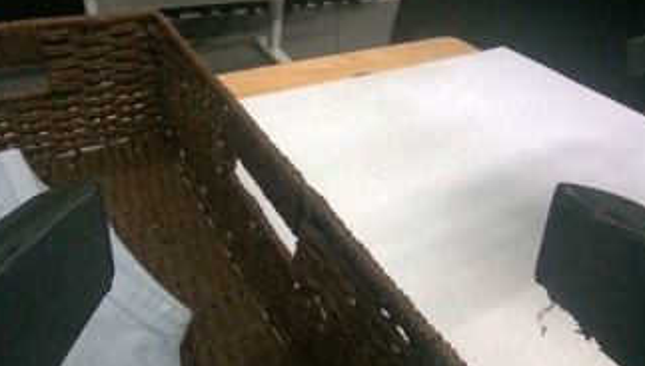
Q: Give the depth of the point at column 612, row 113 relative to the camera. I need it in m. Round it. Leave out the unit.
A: 0.57
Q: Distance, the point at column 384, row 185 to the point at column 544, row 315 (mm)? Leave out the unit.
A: 155
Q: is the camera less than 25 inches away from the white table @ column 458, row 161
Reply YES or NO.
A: YES
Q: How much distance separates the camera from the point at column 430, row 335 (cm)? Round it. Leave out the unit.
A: 14
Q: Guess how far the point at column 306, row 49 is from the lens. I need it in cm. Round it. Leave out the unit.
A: 207
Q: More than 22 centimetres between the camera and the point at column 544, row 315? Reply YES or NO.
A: YES
